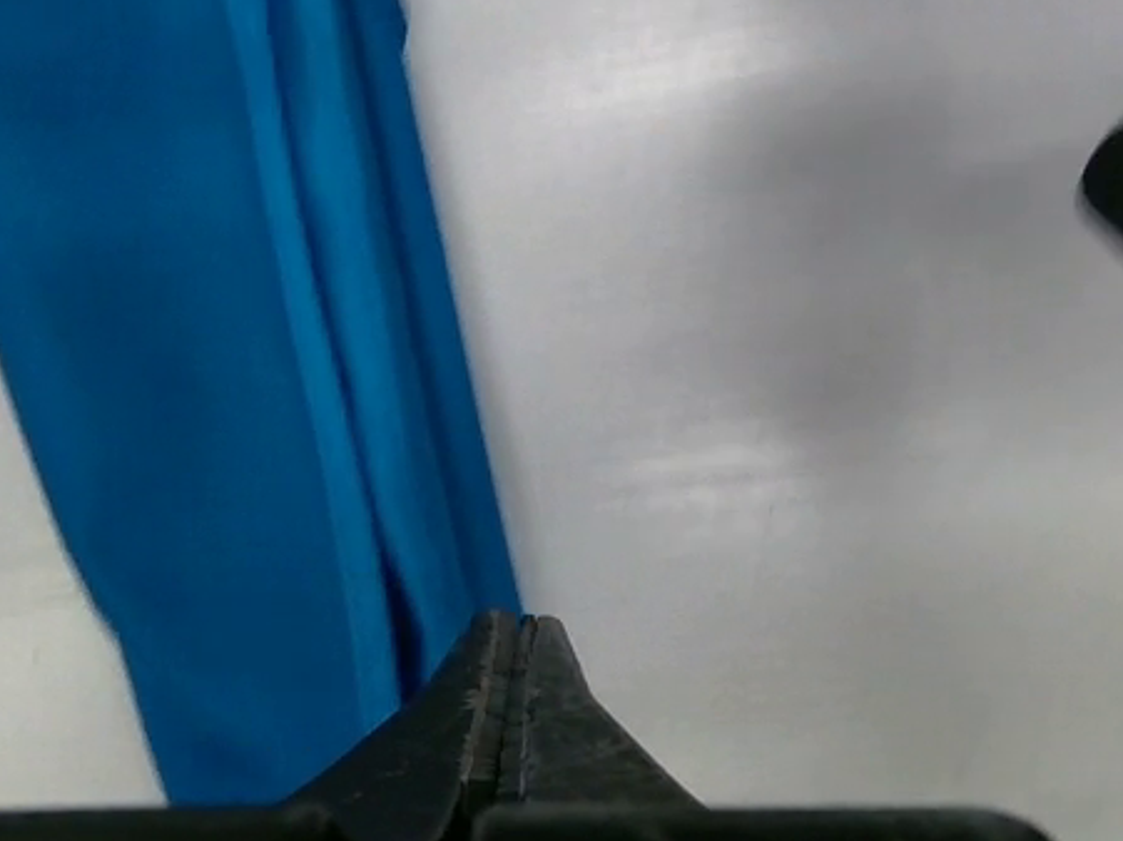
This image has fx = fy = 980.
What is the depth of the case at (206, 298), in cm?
19.4
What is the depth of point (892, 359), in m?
0.21
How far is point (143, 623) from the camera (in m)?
0.21
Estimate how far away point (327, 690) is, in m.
0.21
